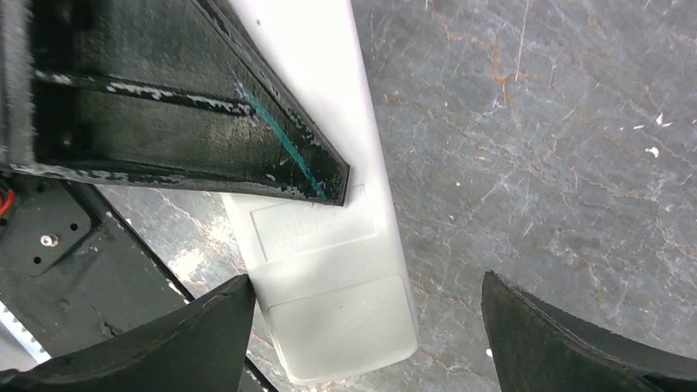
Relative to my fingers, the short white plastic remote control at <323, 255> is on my left.
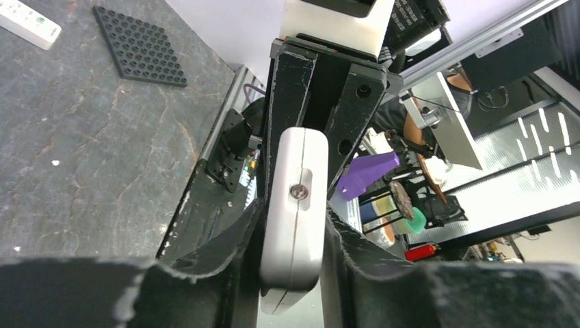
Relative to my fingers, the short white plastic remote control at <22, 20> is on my left.
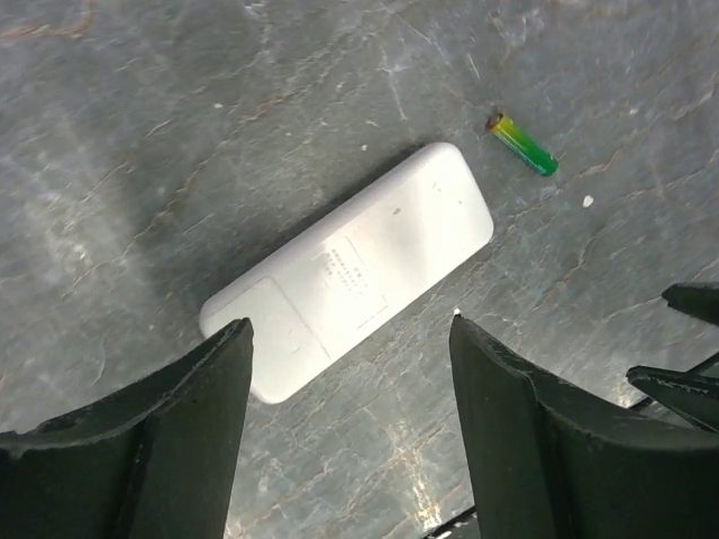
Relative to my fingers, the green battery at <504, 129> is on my right.
